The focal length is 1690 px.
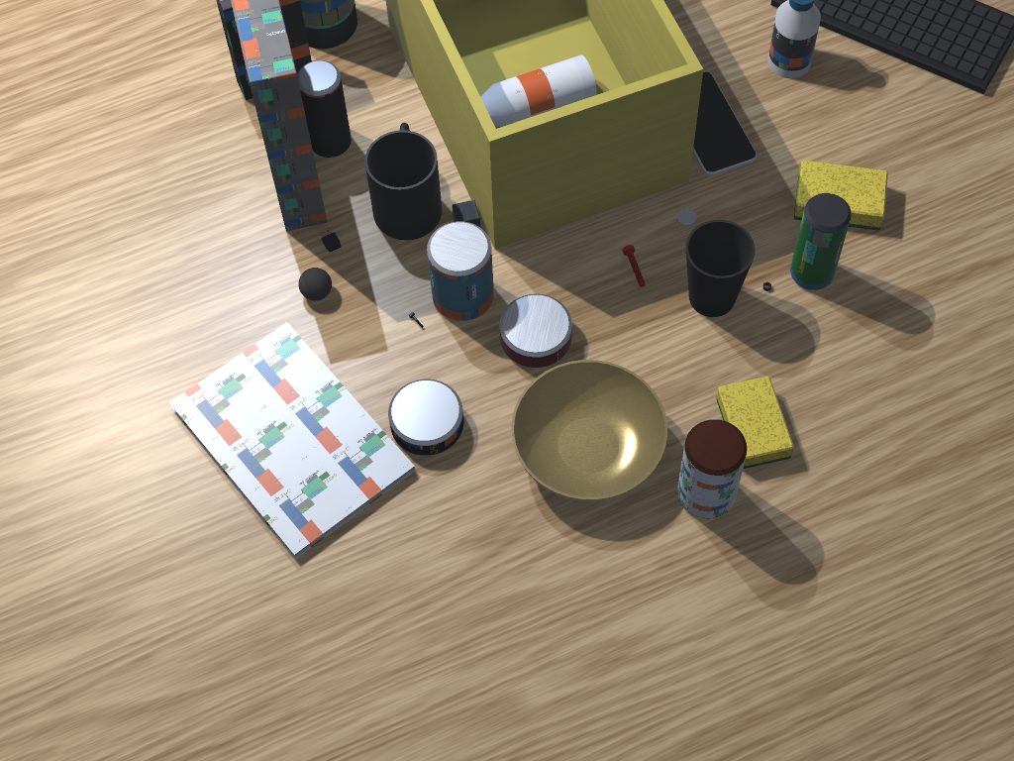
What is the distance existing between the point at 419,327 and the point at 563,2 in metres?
0.525

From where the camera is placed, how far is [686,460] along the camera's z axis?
179.5 centimetres

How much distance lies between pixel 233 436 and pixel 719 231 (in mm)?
608

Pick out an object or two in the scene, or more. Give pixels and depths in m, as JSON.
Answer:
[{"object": "can", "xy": [426, 417], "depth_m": 1.910}, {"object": "coin", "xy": [686, 217], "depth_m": 2.070}]

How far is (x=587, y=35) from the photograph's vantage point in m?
2.207

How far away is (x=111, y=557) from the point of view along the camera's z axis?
1875 mm

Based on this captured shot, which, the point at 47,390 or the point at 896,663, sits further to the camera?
the point at 47,390

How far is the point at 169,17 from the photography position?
223.9cm

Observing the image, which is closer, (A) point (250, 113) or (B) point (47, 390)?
(B) point (47, 390)

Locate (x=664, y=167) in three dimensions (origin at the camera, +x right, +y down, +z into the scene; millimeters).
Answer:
(192, -258, 2049)

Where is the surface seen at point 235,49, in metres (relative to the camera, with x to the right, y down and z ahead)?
(-0.336, -0.409, 2.081)

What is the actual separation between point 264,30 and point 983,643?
1.024 metres

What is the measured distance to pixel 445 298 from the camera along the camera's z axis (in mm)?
1969

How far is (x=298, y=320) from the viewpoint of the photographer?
2014mm

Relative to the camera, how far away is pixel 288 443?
75.64 inches

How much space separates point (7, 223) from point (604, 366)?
0.769 m

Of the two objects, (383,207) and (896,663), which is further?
(383,207)

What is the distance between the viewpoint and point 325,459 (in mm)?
1911
